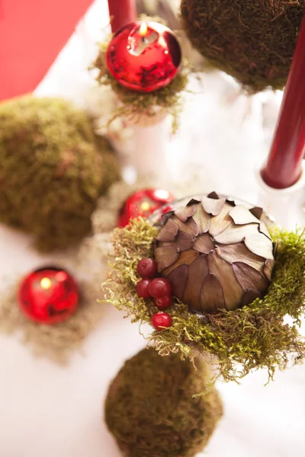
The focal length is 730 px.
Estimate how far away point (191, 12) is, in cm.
54.7
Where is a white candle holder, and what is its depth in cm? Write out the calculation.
Position in the image: (149, 143)
Opposite edges: (146, 175), (152, 116)
Apparent size = √((152 - 146)² + (175 - 116)²) = 59 px
Actual size ≈ 5.6 cm
Depth = focal length · actual size / apparent size = 730 · 5.6 / 59 = 69.3 cm
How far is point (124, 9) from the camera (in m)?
0.597
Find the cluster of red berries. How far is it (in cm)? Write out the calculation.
Position in the image: (155, 292)
Opposite edges: (144, 259), (165, 326)
Apparent size = √((165 - 144)² + (326 - 259)²) = 70 px
Actual size ≈ 4.9 cm
Depth = focal length · actual size / apparent size = 730 · 4.9 / 70 = 51.1 cm
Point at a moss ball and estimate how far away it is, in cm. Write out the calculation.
Position in the image: (162, 406)
Opposite edges: (105, 404), (221, 410)
Apparent size = √((221 - 105)² + (410 - 404)²) = 116 px
Actual size ≈ 8.8 cm
Depth = focal length · actual size / apparent size = 730 · 8.8 / 116 = 55.4 cm
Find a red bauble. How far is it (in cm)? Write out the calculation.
Position in the image: (144, 55)
Opposite edges: (106, 56), (181, 55)
Apparent size = √((181 - 106)² + (56 - 55)²) = 75 px
Actual size ≈ 5.8 cm
Depth = focal length · actual size / apparent size = 730 · 5.8 / 75 = 56.5 cm
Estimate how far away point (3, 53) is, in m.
0.789
